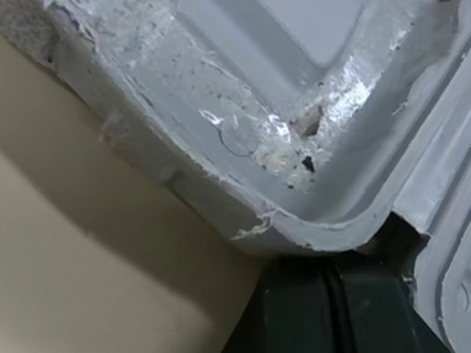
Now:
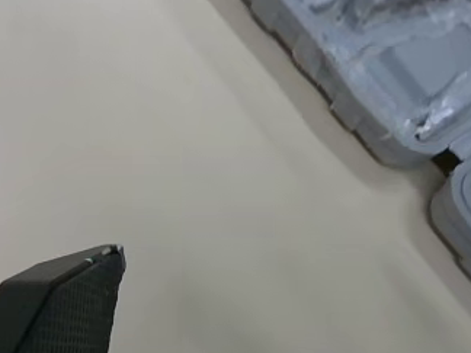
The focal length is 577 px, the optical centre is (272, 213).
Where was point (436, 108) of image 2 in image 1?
[336, 88]
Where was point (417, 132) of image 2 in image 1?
[308, 154]
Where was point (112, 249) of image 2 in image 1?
on the gripper
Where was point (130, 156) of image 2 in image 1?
out of view
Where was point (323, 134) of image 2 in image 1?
[88, 200]
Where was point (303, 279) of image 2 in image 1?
out of view
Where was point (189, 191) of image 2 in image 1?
out of view
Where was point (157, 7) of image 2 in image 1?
out of view
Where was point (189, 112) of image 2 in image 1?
out of view
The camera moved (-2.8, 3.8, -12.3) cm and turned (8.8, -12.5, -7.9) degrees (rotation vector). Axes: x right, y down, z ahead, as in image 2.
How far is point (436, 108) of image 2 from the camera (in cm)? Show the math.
Same point in image 1: (336, 88)
Lens distortion: small
With the camera's turn undone = (336, 88) rotated by (-8.8, 12.5, 7.9) degrees = (477, 194)
Parallax in y = 194 − 108 = 86 px
Pixels from centre = 194 − 213 = -19 px
Depth = (focal length × move down − pixels from centre × move ahead) / parallax = (577 × 3.8 − (-19) × (-12.3)) / 86 = (2192.6 − 233.7) / 86 = 1958.9 / 86 = 22.8 cm
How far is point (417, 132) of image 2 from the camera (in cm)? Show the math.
Same point in image 1: (308, 154)
Lens distortion: small
With the camera's turn undone = (308, 154) rotated by (-8.8, 12.5, 7.9) degrees = (440, 257)
Parallax in y = 257 − 132 = 125 px
Pixels from centre = 257 − 213 = 44 px
Depth = (focal length × move down − pixels from centre × move ahead) / parallax = (577 × 3.8 − 44 × (-12.3)) / 125 = (2192.6 − (-541.2)) / 125 = 2733.8 / 125 = 21.9 cm
